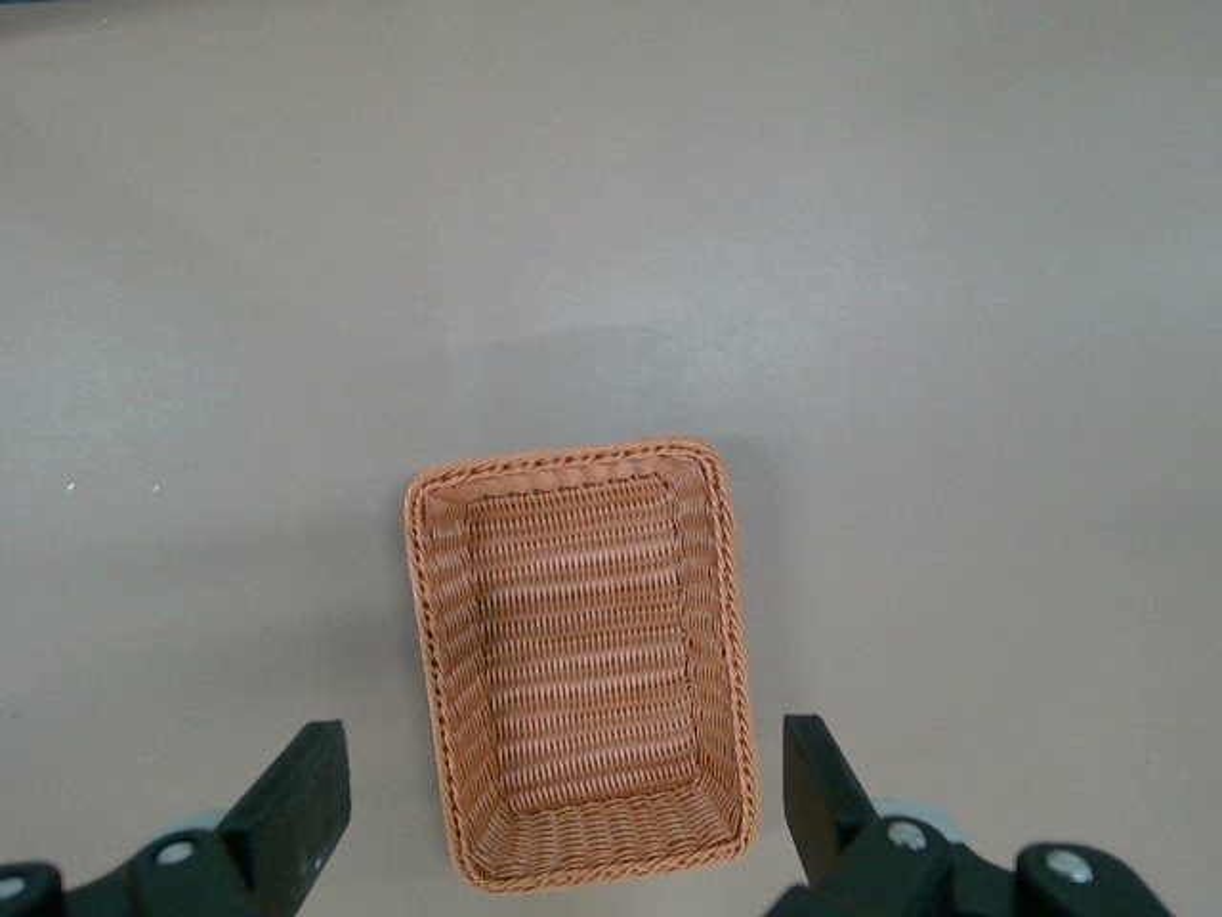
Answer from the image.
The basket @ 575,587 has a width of 242 millimeters.
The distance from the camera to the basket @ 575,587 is 614 millimeters.
